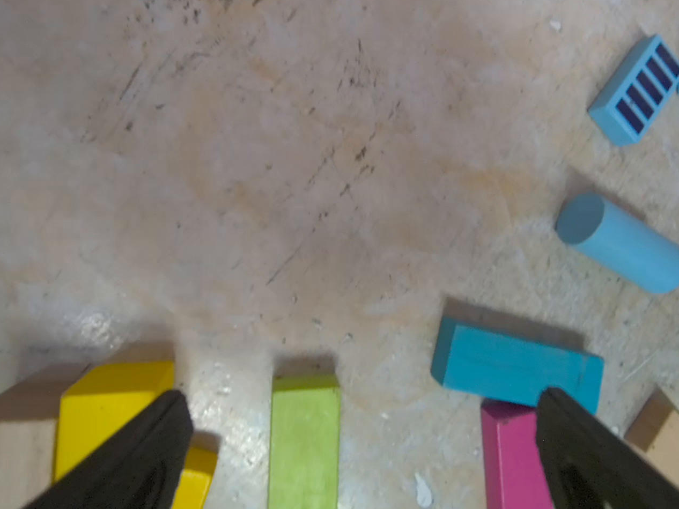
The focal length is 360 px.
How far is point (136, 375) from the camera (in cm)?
14.1
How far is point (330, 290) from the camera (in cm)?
17.4
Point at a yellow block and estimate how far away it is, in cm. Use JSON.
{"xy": [106, 398], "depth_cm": 12.5}
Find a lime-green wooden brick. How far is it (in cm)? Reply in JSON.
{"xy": [305, 443], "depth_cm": 15.4}
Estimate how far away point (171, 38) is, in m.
0.162
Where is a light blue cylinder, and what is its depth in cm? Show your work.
Pixel: (619, 241)
Opposite edges: (607, 268), (638, 219)
Span in the image = sqrt((638 - 607)**2 + (268 - 219)**2) = 58 px
Actual span ~ 2.8 cm
Depth = focal length * actual span / span in the image = 360 * 2.8 / 58 = 17.4 cm
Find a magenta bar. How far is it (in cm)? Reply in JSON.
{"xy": [508, 453], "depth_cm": 17.5}
